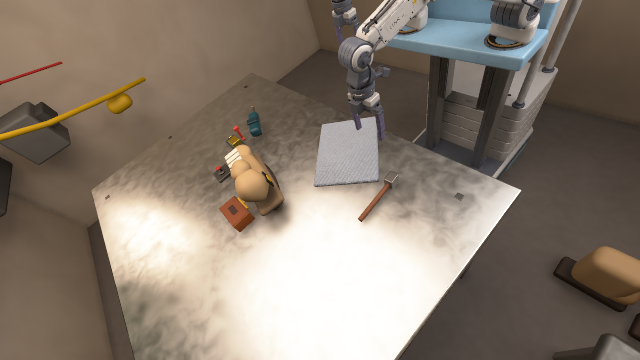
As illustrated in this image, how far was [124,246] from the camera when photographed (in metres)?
1.141

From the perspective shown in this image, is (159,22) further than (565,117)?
Yes

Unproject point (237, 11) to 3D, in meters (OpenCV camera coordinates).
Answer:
(-0.840, -1.715, 2.598)

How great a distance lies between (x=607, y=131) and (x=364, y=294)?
6.843ft

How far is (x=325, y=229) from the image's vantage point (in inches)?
35.68

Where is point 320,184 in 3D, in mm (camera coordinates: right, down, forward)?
(2, 18, 1012)

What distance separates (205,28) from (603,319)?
3.462m

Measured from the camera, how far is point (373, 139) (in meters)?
1.070

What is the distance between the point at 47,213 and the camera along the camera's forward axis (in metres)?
2.305

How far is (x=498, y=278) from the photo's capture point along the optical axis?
1368mm

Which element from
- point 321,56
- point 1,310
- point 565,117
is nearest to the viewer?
point 1,310

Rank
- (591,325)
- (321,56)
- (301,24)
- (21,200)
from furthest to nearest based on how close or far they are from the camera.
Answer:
(321,56), (301,24), (21,200), (591,325)

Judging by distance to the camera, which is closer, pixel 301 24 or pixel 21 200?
pixel 21 200

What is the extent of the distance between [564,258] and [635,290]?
290 mm

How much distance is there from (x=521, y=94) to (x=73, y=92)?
10.157 ft

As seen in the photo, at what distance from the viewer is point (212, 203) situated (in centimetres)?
114.3

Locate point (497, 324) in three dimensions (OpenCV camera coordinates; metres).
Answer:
(0.875, 0.713, 1.259)

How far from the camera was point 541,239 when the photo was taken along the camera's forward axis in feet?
4.652

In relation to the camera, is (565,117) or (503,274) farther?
(565,117)

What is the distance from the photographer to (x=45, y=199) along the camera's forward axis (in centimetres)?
228.6

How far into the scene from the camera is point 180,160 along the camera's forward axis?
1.410m

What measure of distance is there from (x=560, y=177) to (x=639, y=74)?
0.702 meters

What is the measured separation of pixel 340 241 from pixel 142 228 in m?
0.941
